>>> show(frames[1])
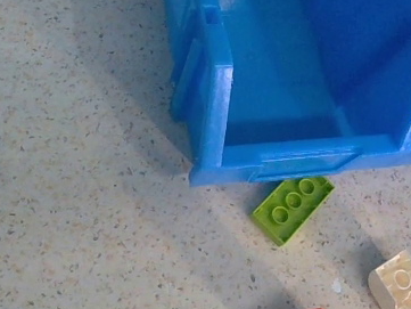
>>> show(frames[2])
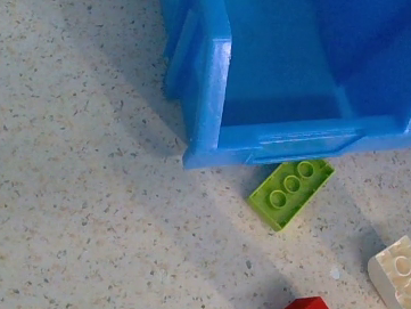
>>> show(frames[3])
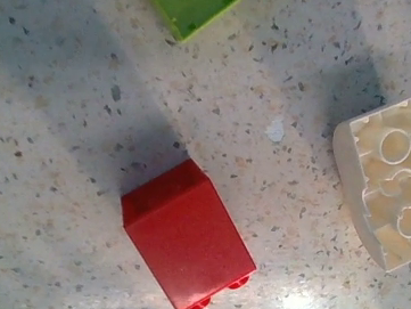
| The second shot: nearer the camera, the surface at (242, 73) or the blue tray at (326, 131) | blue tray at (326, 131) |
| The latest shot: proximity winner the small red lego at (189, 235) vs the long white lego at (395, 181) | small red lego |
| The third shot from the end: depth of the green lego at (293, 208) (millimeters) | 316 |
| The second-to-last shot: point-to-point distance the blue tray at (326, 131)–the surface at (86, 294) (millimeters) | 176 |
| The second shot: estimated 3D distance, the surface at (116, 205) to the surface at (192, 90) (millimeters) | 87 |
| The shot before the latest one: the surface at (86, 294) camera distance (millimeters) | 259 |
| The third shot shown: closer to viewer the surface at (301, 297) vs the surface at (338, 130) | surface at (338, 130) |
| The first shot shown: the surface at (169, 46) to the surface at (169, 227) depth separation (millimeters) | 57 |
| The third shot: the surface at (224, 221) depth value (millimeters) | 146 |
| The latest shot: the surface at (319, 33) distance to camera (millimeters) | 173 |
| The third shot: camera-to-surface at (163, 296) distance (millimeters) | 181 |
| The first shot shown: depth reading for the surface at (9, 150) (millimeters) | 297 |
